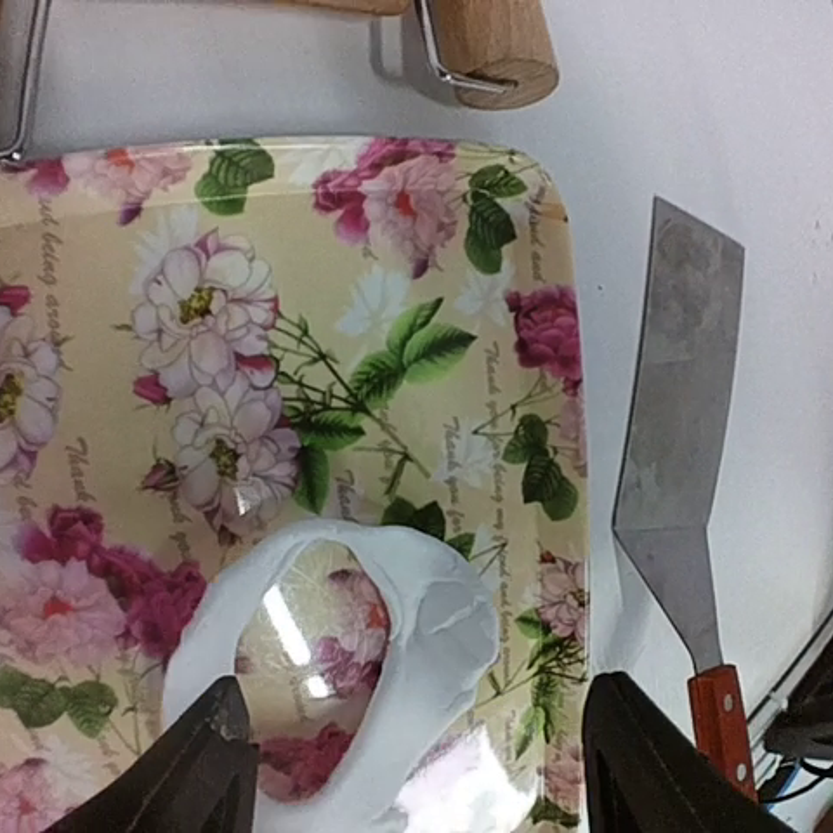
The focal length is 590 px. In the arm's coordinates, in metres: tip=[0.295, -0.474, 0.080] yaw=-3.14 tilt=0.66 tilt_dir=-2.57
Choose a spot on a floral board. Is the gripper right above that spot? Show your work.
Floral board: at (165, 354)
Spot straight below the gripper: (288, 577)
Error right in the picture ~ -0.028 m
Error up in the picture ~ 0.060 m
Picture right, in the arm's axes = (cos(yaw), sin(yaw)) = (cos(-3.14), sin(-3.14)) = (-1.000, -0.002)
Picture up, in the arm's axes = (-sin(yaw), cos(yaw)) = (0.002, -1.000)
Move = error right * picture right + error up * picture up = -0.028 * (-1.000, -0.002) + 0.060 * (0.002, -1.000) = (0.028, -0.060) m
Target = tip + move = (0.295, -0.474) + (0.028, -0.060) = (0.323, -0.534) m
Length of the move = sqrt(0.028**2 + (-0.060)**2) = 0.066 m
Lined up (within 0.02 m)? 0.066 >= 0.02, so no
